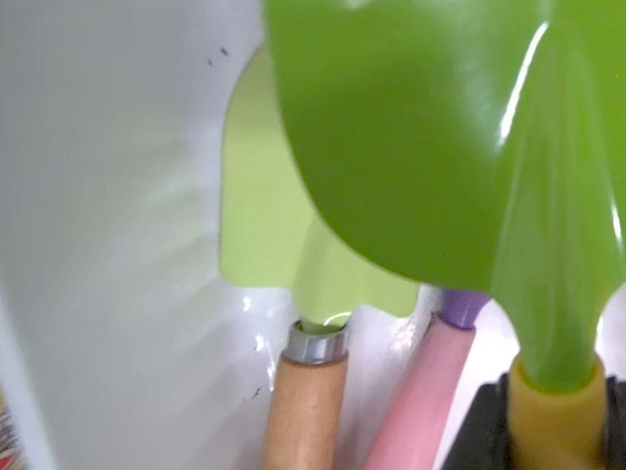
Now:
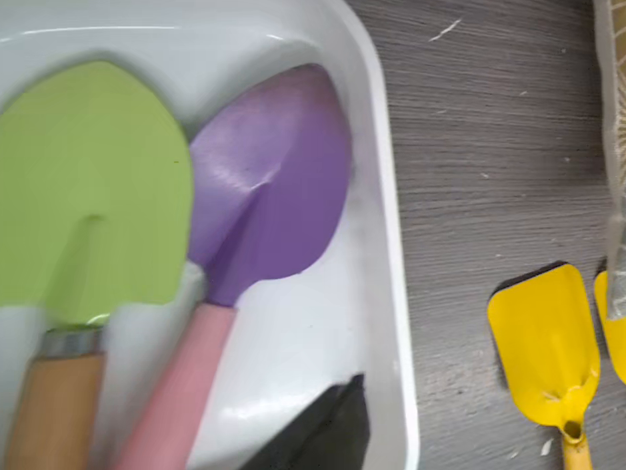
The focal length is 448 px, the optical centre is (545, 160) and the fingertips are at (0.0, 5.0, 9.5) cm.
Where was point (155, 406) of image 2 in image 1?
[389, 437]
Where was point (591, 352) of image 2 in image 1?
out of view
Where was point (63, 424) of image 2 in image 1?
[308, 436]
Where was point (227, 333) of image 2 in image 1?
[462, 361]
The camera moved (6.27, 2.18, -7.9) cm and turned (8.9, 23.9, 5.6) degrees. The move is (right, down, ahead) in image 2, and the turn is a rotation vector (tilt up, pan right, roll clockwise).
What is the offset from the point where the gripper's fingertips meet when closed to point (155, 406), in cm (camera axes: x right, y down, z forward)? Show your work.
Same point in image 1: (389, 437)
Lens distortion: small
Without the rotation = (389, 437) rotated by (-8.9, -23.9, -5.6) degrees = (127, 687)
Parallax in y = 687 − 406 = 281 px
Pixels from centre = 687 − 160 = 527 px
Depth = (focal length × move down − pixels from centre × move ahead) / parallax = (448 × 2.18 − 527 × (-7.9)) / 281 = (976.64 − (-4163.3)) / 281 = 5139.94 / 281 = 18.3 cm
Right of the camera ≈ -16.0 cm
Down from the camera ≈ 9.5 cm
Offset = (right, down, depth) − fingertips = (-16.0, 9.5, 18.3) − (0.0, 5.0, 9.5) = (-16.0, 4.5, 8.8) cm
Between the fingers? no
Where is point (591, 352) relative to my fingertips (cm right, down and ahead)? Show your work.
Same point in image 1: out of view, so can't triangulate
Depth ≈ 30.6 cm
Right of the camera ≈ 3.2 cm
Down from the camera ≈ 12.3 cm
Offset = (right, down, depth) − fingertips = (3.2, 12.3, 30.6) − (0.0, 5.0, 9.5) = (3.2, 7.3, 21.1) cm
Between the fingers? no
